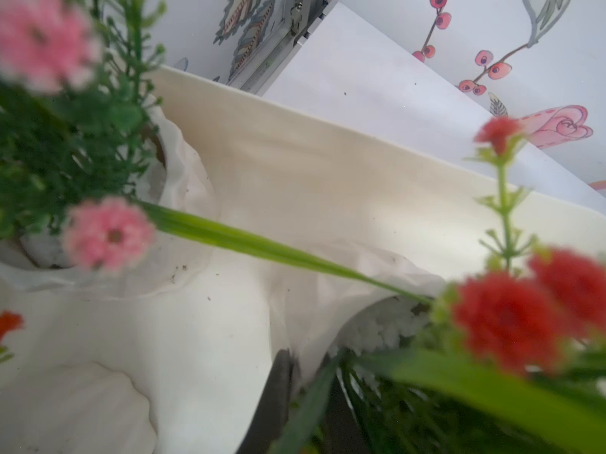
What's the range from the camera to the spot at pixel (420,239)?
a) 41.8 centimeters
b) 9.7 centimeters
c) 20.1 centimeters
d) 4.7 centimeters
Answer: c)
What's the range from the camera to the spot at pixel (568,42)?
a) 19.3 centimeters
b) 34.6 centimeters
Answer: a)
What's the range from the camera to the spot at pixel (160,427)?
a) 15.4 centimeters
b) 30.4 centimeters
Answer: a)
What's the range from the camera to the spot at pixel (354,85)?
a) 11.6 centimeters
b) 22.6 centimeters
c) 6.0 centimeters
d) 3.1 centimeters
Answer: b)
What's the range from the camera to the spot at pixel (60,353)?
a) 15.2 centimeters
b) 7.1 centimeters
Answer: a)
What's the range from the camera to the spot at pixel (199,426)?
a) 27.3 centimeters
b) 15.8 centimeters
Answer: b)
